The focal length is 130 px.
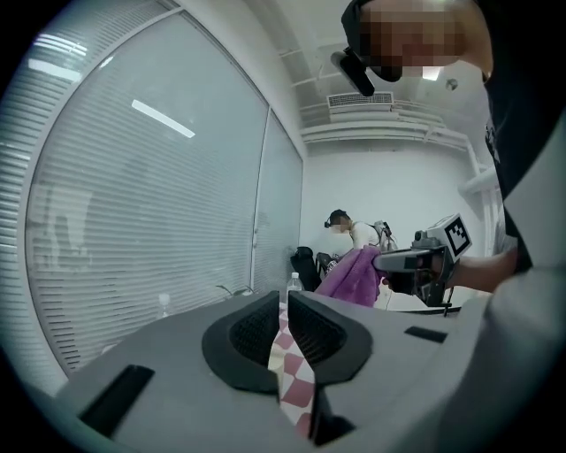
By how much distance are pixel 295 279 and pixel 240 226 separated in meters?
0.48

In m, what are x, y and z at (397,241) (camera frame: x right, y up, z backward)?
(1.616, -0.239, -1.567)

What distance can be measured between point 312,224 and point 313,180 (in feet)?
2.42

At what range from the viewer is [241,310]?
0.239ft

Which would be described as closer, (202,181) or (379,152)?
(202,181)

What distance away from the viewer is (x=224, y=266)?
0.72 metres

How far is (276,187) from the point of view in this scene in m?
1.27

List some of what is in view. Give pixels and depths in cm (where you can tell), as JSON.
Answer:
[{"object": "cloth", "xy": [349, 274], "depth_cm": 19.0}, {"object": "person", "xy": [346, 233]}]

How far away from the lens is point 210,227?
63.9cm

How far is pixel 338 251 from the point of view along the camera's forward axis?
5.874ft

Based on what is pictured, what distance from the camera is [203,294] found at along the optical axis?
0.58 meters

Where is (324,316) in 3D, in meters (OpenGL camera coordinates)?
(0.021, -0.047, -0.060)

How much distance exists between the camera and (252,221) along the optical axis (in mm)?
957

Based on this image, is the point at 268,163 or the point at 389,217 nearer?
the point at 268,163

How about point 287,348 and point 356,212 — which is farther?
point 356,212

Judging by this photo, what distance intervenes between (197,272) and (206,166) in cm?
52.7

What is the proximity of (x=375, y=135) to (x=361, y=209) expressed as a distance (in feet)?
4.08

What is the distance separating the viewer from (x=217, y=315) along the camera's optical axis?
0.07 m
